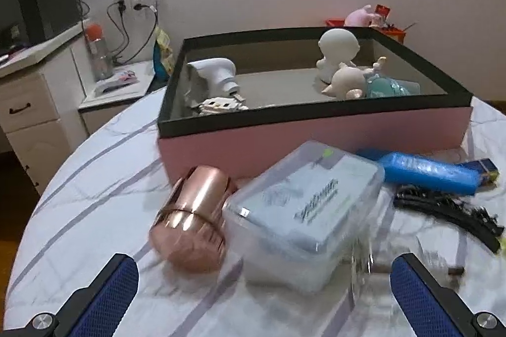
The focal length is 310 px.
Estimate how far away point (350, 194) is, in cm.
15.4
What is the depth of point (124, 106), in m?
1.07
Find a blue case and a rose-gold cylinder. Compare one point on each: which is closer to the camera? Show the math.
Blue case: at (428, 171), depth: about 20.3 cm
Rose-gold cylinder: at (192, 228), depth: about 15.9 cm
Compare the depths: 15.9 < 20.3
Answer: rose-gold cylinder
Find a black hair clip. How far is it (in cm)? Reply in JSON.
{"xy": [447, 214], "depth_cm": 19.1}
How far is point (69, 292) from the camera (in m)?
0.16
